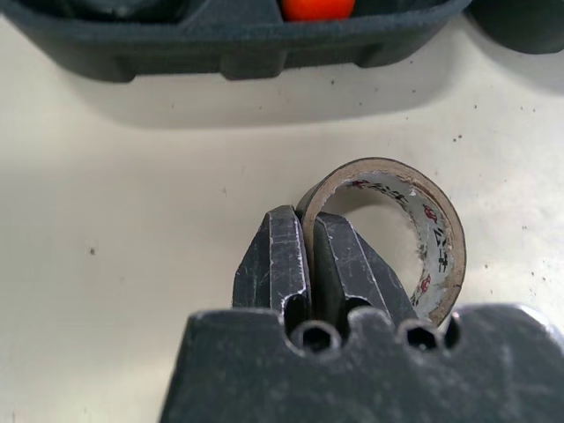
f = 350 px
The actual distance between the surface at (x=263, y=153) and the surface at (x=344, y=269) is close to 6.7 centimetres.
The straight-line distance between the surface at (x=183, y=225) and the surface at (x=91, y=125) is 4.8 centimetres.
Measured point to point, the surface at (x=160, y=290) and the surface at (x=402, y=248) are 8.4 centimetres apart.
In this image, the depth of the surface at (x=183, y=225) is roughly 11.7 centimetres.
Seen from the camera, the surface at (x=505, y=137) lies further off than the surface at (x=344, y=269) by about 7.4 centimetres.
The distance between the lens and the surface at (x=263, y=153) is 12.5 centimetres.
